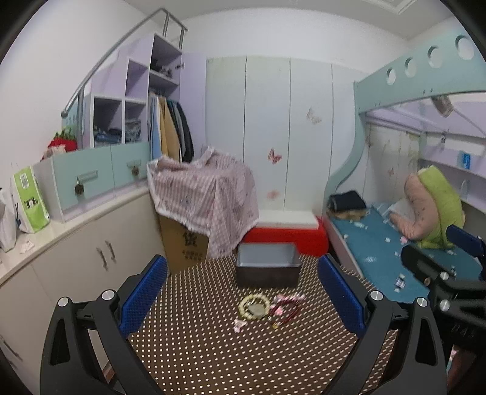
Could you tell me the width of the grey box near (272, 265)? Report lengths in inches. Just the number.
5.5
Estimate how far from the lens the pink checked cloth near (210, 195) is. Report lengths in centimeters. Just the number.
99.5
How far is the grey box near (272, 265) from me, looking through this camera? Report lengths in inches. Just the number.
15.0
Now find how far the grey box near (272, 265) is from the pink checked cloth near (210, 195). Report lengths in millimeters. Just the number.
682
